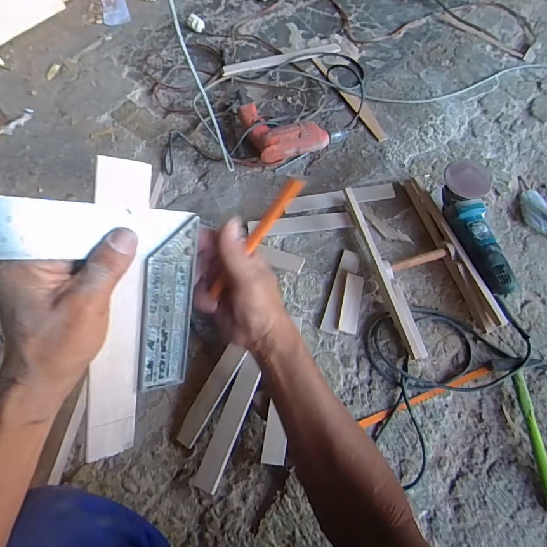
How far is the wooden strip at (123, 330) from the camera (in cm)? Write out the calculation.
Edge pixels: (125, 160), (105, 458)
Physical size ≈ 24.0 cm
Apparent size = sqrt((125 - 105)^2 + (458 - 160)^2) = 299 px
Focal length ≈ 370 px
Depth = focal length * physical size / apparent size = 370 * 24.0 / 299 = 29.7 cm
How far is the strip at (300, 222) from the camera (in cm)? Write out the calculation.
Edge pixels: (249, 229), (351, 219)
Physical size ≈ 22.2 cm
Apparent size = sqrt((351 - 249)^2 + (229 - 219)^2) = 102 px
Depth = focal length * physical size / apparent size = 370 * 22.2 / 102 = 80.5 cm
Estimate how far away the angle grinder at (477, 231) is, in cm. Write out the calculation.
Edge pixels: (462, 159), (493, 294)
Physical size ≈ 27.1 cm
Apparent size = sqrt((493 - 462)^2 + (294 - 159)^2) = 139 px
Depth = focal length * physical size / apparent size = 370 * 27.1 / 139 = 72.1 cm
